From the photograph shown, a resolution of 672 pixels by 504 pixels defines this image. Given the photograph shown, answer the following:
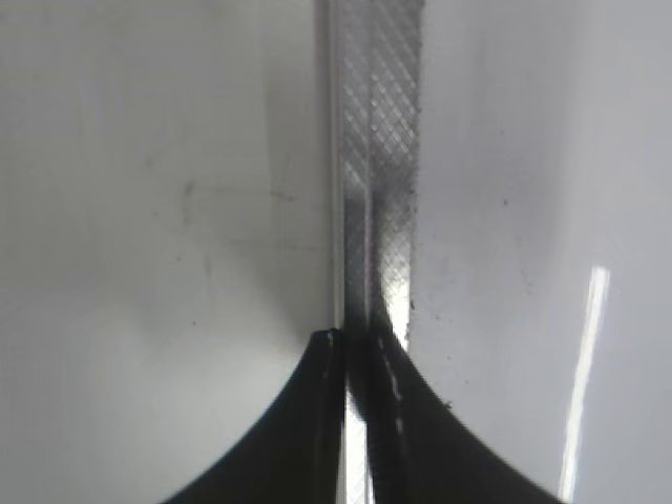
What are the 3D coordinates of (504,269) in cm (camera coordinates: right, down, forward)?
(4.0, 0.8, 12.3)

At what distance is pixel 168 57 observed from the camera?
10.0 centimetres

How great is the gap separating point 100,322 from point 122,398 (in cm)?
2.0

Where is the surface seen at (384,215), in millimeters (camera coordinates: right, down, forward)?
(11, -4, 112)

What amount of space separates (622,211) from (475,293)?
0.131 ft

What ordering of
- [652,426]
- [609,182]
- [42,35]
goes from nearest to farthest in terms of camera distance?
1. [42,35]
2. [609,182]
3. [652,426]

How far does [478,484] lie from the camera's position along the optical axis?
0.211 ft

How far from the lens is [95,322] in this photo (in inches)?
4.57

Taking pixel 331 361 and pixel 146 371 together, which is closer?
pixel 331 361

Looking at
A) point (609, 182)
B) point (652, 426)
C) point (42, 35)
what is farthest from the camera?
point (652, 426)

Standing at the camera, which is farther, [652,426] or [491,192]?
[652,426]

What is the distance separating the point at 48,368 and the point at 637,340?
146 millimetres

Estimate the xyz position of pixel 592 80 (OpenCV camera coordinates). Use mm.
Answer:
(55, -33, 112)

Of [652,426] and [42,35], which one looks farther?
[652,426]

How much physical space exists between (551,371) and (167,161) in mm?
109

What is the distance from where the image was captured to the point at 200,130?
0.346 feet

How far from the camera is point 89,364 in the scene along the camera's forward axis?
0.392 ft

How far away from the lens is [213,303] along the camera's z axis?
0.389ft

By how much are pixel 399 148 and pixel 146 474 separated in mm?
102

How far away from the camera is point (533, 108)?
112 millimetres

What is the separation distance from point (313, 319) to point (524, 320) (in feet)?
0.174

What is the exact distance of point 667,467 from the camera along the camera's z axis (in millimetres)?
156

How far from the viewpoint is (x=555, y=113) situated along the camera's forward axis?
0.373 ft
